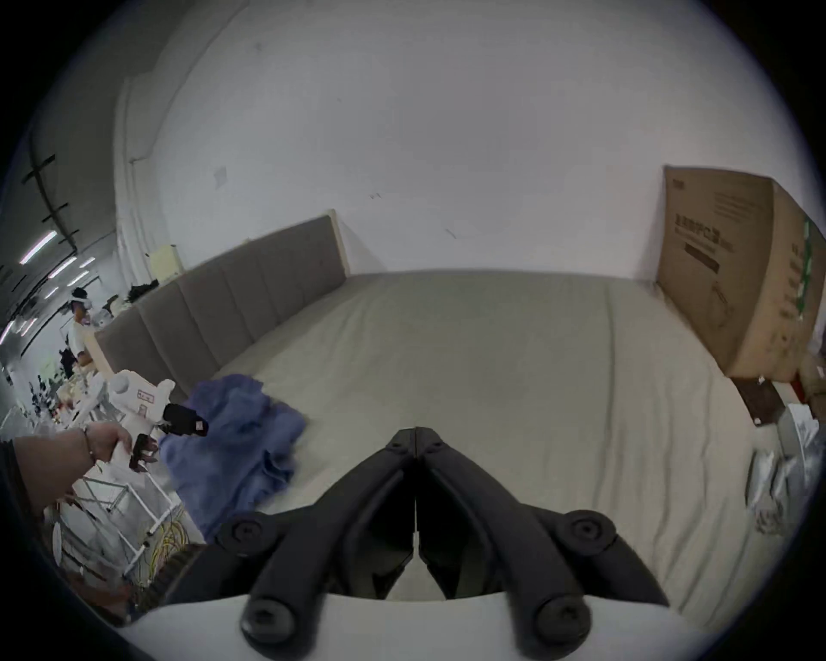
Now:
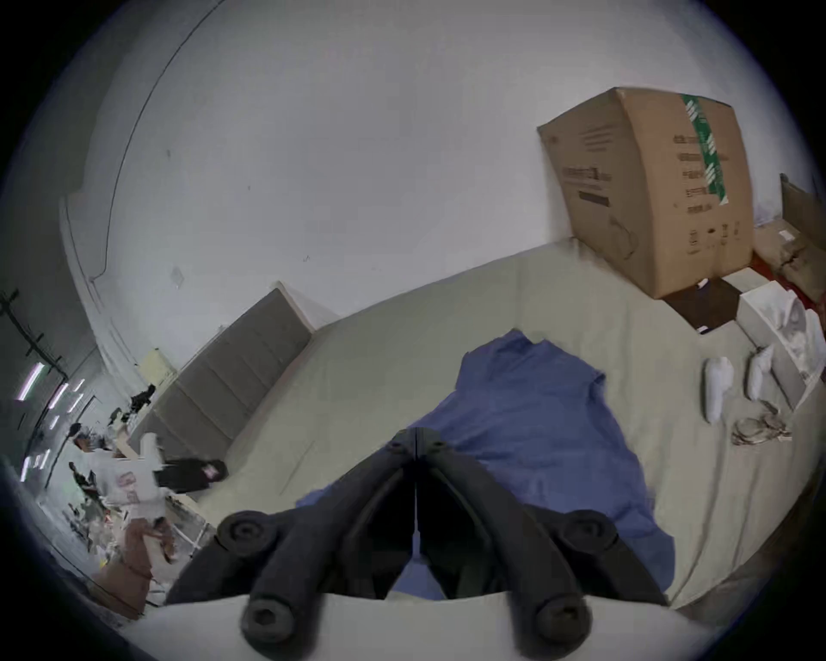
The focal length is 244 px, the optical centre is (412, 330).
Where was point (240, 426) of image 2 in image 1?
[236, 355]
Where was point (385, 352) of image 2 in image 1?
[448, 328]
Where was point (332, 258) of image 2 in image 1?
[403, 204]
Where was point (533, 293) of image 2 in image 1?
[625, 324]
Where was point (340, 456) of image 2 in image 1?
[374, 447]
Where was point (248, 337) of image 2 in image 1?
[278, 257]
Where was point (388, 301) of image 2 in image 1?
[448, 272]
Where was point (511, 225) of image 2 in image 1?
[606, 245]
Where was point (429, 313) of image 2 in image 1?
[505, 302]
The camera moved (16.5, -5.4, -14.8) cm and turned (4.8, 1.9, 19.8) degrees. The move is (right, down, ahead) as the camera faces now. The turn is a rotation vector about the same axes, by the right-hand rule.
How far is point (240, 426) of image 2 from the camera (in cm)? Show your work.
In image 1: (236, 355)
Lens distortion: too large to triangulate
Estimated depth: about 83.5 cm
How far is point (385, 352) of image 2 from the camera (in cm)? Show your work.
In image 1: (448, 328)
Lens distortion: small
Corrected for the turn = (448, 328) rotated by (-4.8, -1.9, -19.8) degrees = (441, 337)
Shift in x = 441 - 385 = 56 px
Pixels from centre = 441 - 412 = 29 px
Depth = (focal length * move right - pixels from centre * move ahead) / shift = (244 * 16.5 - 29 * (-14.8)) / 56 = (4026 - (-429.2)) / 56 = 4455.2 / 56 = 79.6 cm
